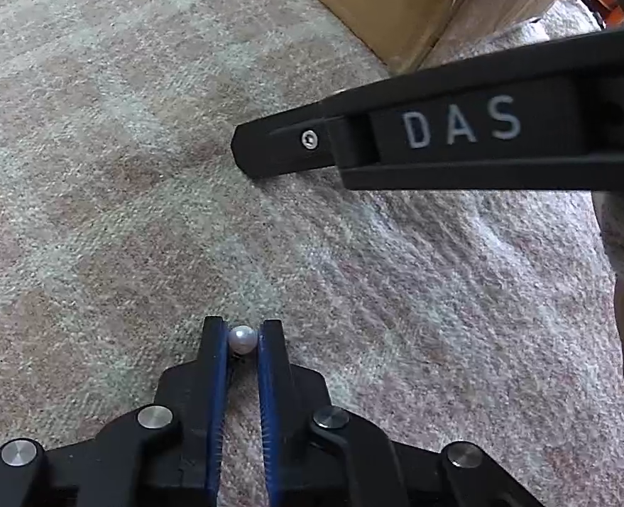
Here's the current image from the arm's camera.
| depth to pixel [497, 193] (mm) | 179 |
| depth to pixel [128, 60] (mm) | 142 |
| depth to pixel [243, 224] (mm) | 135 |
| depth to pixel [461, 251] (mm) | 160 |
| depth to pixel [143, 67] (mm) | 143 |
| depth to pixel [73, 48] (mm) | 136 |
